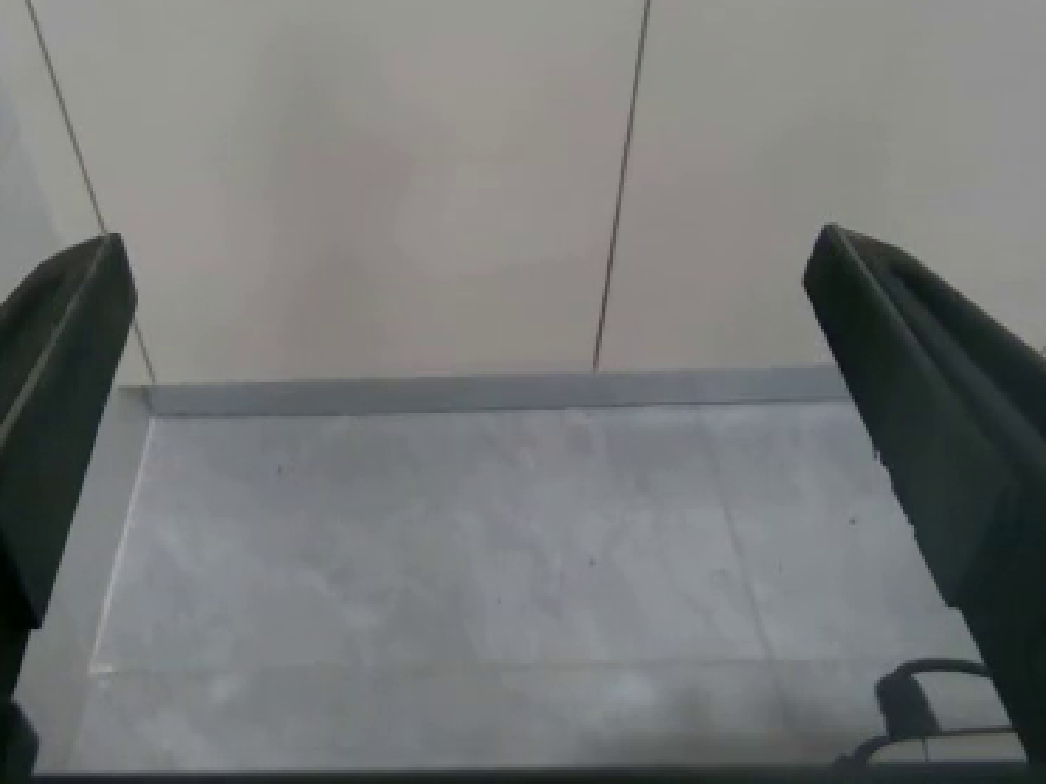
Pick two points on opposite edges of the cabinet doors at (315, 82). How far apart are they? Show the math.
True size ~ 38.2 cm
Edge pixels: (66, 82), (634, 82)
Size in the image = 634 - 66 = 568 px
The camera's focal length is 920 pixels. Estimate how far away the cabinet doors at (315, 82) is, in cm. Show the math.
Depth = focal length * true size / size in the image = 920 * 38.2 / 568 = 61.9 cm
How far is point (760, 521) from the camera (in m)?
0.831
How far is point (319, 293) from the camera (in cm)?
74.0
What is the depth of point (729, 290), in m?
0.756
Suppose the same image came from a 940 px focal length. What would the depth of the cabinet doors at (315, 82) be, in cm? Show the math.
Depth = focal length * true size / size in the image = 940 * 38.2 / 568 = 63.2 cm
